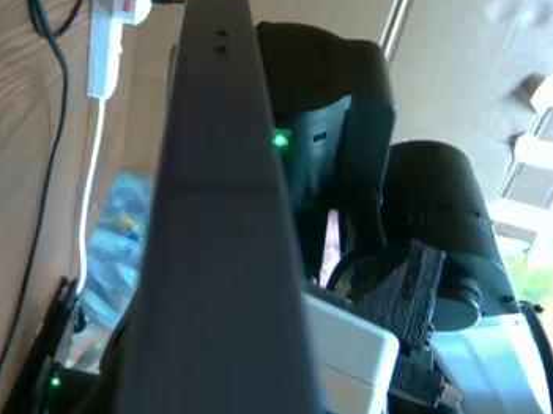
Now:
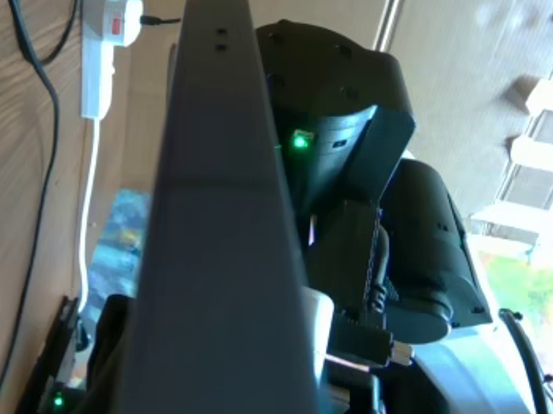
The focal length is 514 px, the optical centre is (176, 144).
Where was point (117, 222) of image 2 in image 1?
[116, 206]
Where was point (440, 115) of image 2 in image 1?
[445, 110]
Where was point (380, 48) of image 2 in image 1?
[389, 38]
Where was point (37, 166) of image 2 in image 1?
[42, 142]
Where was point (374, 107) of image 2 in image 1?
moved
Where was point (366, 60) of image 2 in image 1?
moved
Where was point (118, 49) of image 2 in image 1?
[128, 27]
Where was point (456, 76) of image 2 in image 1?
[463, 71]
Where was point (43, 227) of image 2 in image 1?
[46, 205]
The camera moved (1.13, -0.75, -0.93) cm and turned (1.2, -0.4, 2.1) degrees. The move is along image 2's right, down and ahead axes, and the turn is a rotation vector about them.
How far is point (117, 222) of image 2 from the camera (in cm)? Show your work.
In image 1: (116, 206)
Lens distortion: small
Corrected for the turn = (116, 206) rotated by (-1.2, 0.4, -2.1) degrees = (122, 219)
Parallax in x = 122 - 117 = 5 px, too small to triangulate
Depth ~ 110.9 cm
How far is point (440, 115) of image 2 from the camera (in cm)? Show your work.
In image 1: (445, 110)
Lens distortion: small
Corrected for the turn = (445, 110) rotated by (-1.2, 0.4, -2.1) degrees = (448, 111)
Parallax in x = 448 - 440 = 8 px, too small to triangulate
Depth ~ 94.0 cm
